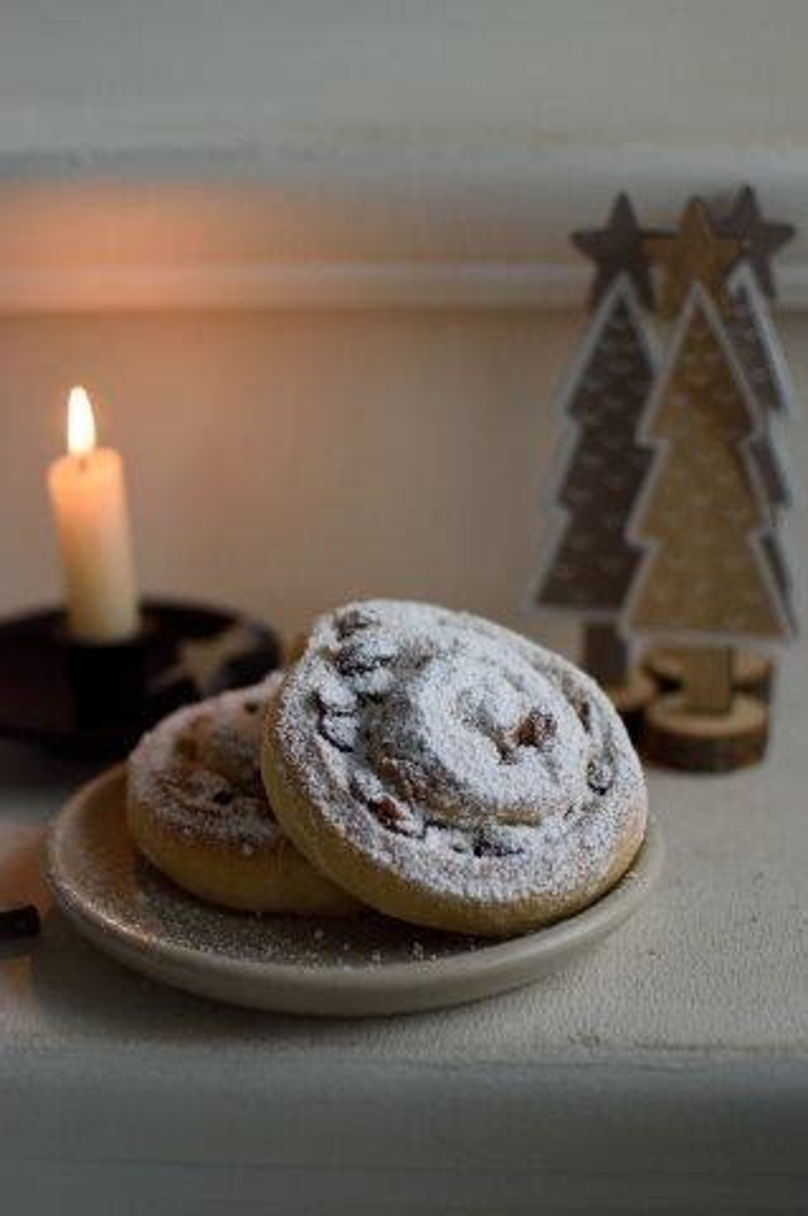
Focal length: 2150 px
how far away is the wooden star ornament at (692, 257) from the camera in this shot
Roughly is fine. 714 millimetres.
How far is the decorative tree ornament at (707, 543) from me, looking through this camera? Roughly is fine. 721 millimetres.
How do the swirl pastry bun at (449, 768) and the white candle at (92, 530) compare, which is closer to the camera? The swirl pastry bun.
